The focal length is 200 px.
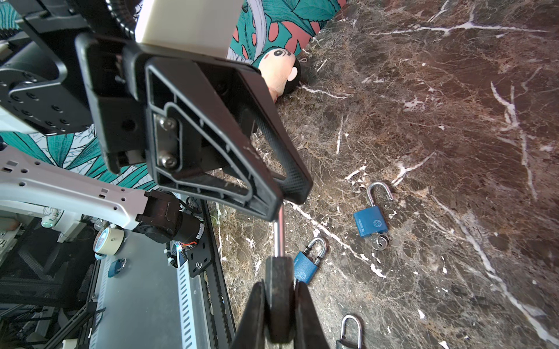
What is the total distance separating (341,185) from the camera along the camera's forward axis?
343mm

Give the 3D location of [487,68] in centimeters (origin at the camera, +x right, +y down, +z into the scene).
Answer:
(31.4, -15.8, 29.2)

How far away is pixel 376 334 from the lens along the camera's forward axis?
9.33 inches

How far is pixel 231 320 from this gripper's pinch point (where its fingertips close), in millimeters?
321

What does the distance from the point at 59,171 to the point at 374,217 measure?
488mm

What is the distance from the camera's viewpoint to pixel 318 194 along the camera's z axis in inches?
14.14

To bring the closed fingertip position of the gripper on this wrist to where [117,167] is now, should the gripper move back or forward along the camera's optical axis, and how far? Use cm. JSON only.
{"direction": "forward", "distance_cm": 1.7}

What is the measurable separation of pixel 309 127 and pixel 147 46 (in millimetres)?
379

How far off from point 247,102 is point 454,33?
0.449 m

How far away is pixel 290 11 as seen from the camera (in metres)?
0.574

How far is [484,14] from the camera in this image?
0.330m

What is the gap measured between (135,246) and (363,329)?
69.9 centimetres

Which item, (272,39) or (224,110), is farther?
(272,39)

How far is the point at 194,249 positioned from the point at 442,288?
461 mm

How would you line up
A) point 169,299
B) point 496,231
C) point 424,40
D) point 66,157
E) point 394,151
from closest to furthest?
point 496,231 → point 394,151 → point 424,40 → point 169,299 → point 66,157

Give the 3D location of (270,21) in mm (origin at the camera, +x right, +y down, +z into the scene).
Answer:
(-18, -435, 568)

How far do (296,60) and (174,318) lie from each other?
623 mm

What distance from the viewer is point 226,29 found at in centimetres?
11.4

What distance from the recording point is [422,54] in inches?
14.26

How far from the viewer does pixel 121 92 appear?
0.311 ft

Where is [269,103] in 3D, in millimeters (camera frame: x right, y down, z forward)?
(-5, -41, 111)

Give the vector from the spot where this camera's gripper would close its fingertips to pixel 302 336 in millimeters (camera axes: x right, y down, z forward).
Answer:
(9, -5, -34)

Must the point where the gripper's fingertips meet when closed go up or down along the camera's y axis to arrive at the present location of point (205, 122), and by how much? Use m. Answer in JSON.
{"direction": "up", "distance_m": 0.074}

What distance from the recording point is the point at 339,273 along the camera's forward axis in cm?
28.6

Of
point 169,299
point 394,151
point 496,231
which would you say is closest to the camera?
point 496,231

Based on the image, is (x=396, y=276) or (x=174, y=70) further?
(x=396, y=276)

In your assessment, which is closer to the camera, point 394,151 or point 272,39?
point 394,151
